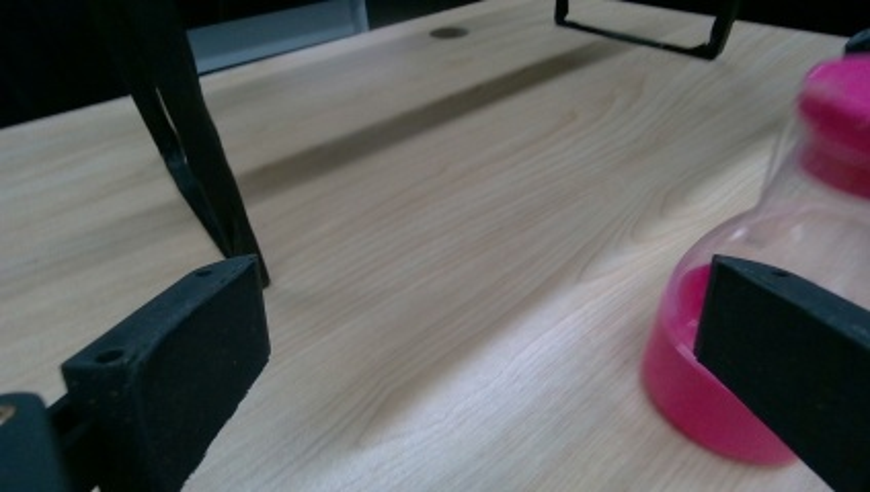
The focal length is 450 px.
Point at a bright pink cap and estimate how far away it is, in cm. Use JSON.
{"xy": [836, 95], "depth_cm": 9.6}
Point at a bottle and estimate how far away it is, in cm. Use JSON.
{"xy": [801, 232], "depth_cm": 11.3}
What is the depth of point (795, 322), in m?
0.070
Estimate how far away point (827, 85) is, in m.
0.100
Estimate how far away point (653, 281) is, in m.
0.219
